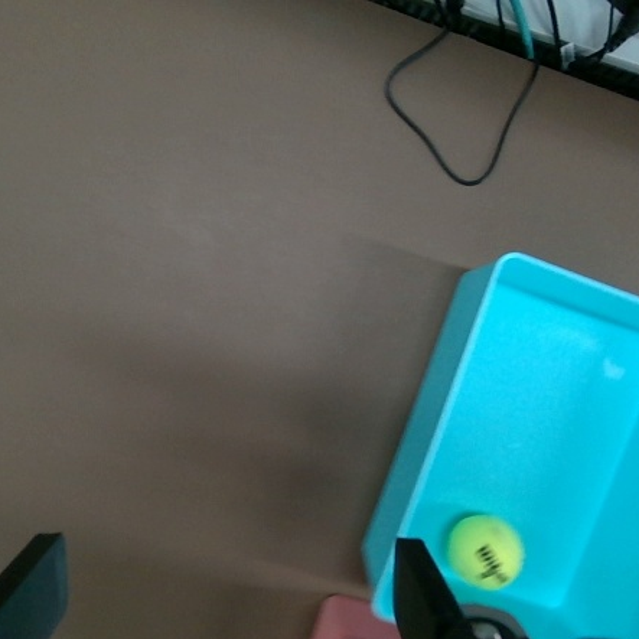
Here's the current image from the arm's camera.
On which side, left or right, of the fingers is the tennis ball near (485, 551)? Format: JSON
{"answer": "right"}
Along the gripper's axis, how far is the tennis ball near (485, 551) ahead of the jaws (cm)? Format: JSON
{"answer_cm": 34}
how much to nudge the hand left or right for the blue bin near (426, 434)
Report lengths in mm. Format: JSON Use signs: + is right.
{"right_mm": 146}
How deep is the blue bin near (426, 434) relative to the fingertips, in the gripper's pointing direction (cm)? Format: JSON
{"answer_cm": 31}
